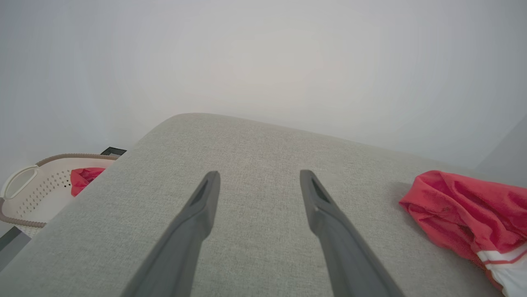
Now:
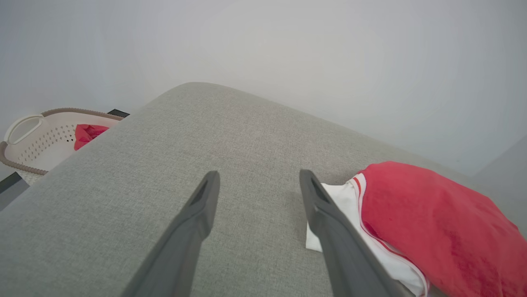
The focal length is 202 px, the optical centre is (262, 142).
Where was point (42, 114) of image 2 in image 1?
[36, 164]
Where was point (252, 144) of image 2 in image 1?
[241, 174]
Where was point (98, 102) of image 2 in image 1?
[92, 143]
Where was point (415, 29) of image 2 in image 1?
[392, 29]
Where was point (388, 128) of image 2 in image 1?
[383, 129]
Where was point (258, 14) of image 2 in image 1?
[236, 38]
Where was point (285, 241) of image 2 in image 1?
[282, 280]
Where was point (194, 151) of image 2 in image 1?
[181, 191]
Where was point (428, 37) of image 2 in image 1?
[407, 35]
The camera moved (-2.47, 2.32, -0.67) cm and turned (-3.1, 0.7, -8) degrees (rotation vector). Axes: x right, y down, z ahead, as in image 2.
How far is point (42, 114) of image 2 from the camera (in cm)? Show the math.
Same point in image 1: (36, 164)
Lens distortion: too large to triangulate
Depth by eye ≈ 50.8 cm
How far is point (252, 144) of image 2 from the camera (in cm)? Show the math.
Same point in image 1: (241, 174)
Lens distortion: small
With the camera's turn undone = (241, 174) rotated by (3.1, -0.7, 8) degrees = (235, 160)
Disparity in x = 235 - 252 = -17 px
Pixels from centre = 235 - 262 = -27 px
Depth = (focal length · move right - pixels from centre · move ahead) / disparity = (202 · (-2.47) - (-27) · (-0.67)) / (-17) = (-498.94 - 18.09) / (-17) = -517.03 / (-17) = 30.4 cm
